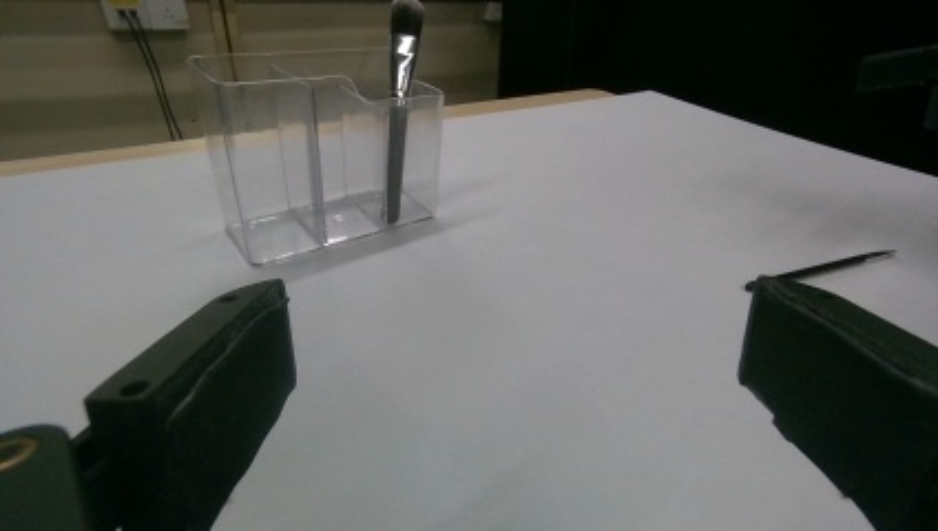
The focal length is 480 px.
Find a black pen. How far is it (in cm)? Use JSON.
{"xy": [861, 259], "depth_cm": 33.5}
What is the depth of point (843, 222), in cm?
38.8
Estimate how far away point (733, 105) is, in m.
1.091
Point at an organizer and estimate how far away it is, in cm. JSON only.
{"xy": [297, 107], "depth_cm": 23.8}
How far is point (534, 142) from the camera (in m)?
0.487
